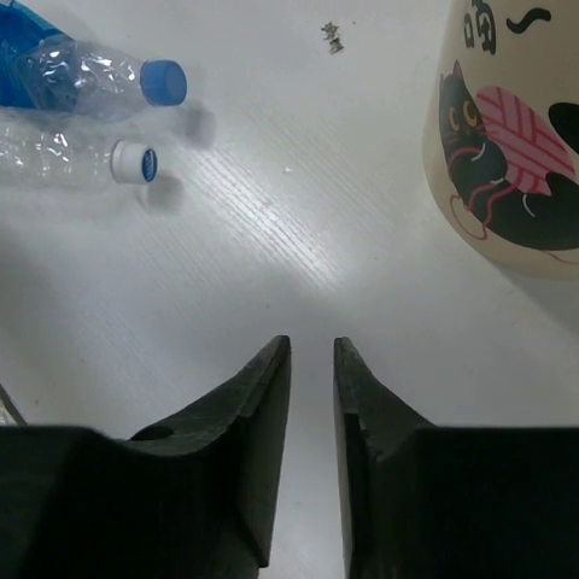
### In gripper-forward terms, how far away is the point near (x=572, y=60) from the tips?
3.2 in along the approach axis.

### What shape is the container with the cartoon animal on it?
It looks rounded, like a cylinder.

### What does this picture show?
A dark two-fingered gripper is held over a pale surface with two clear plastic bottles on the left and a cream container with a black cat design on the right.

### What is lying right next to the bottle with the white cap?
Another bottle, with a blue cap

### Which direction and how far sideways to align the fingertips with the point near (x=572, y=60)?
For the point near (x=572, y=60): 3.5 in to the right.

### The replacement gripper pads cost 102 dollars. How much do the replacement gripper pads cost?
102 dollars

